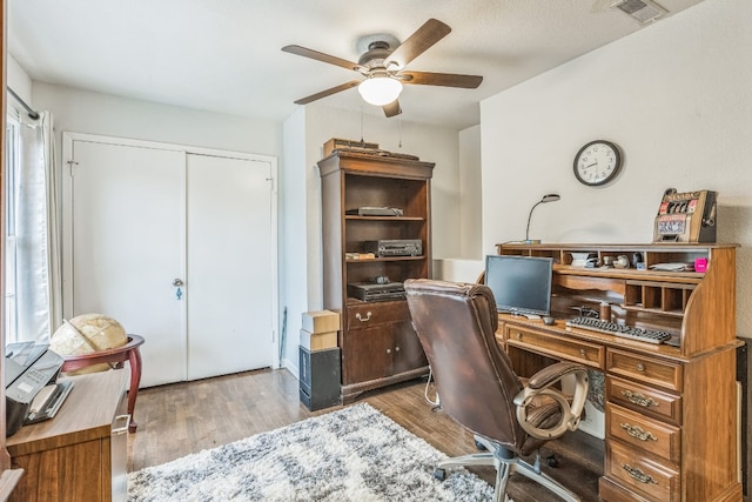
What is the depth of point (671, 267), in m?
1.893
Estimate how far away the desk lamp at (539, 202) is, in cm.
271.3
